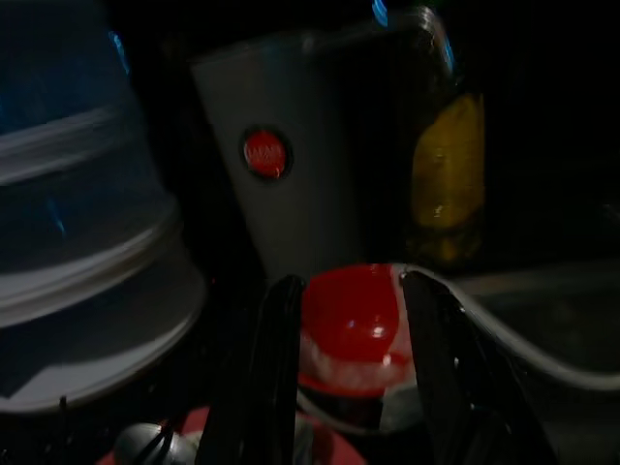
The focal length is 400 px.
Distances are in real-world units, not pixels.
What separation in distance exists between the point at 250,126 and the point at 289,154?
39 mm

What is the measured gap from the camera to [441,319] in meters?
0.081

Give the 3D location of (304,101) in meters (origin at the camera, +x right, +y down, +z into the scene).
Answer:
(-0.006, -0.103, 0.317)

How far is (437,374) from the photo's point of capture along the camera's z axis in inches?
3.04

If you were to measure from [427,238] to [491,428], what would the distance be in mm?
393

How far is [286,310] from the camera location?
85mm

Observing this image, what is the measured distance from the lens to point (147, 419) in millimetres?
313

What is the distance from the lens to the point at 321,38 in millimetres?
301

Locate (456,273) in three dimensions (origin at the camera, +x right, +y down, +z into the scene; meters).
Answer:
(0.156, 0.047, 0.423)

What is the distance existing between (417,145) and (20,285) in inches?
14.66

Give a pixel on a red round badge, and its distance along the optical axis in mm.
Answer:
[265, 152], 330 mm

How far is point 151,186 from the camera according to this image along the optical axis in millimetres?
439

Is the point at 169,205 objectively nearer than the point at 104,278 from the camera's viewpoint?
No

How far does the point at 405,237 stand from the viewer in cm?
45.4

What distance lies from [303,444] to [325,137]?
23.1 centimetres

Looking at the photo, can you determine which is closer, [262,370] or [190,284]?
[262,370]

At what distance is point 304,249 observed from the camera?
1.233 feet

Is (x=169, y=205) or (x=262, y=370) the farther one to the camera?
(x=169, y=205)
